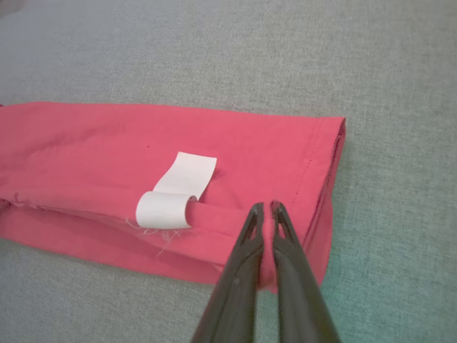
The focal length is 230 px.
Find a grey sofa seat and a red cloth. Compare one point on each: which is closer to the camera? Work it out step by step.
Grey sofa seat: at (440, 72), depth ≈ 15.5 cm
Red cloth: at (67, 160), depth ≈ 19.0 cm
Comparison: 15.5 < 19.0
Answer: grey sofa seat
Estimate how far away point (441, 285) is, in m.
0.13
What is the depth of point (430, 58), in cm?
15.9
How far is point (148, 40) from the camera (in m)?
0.23
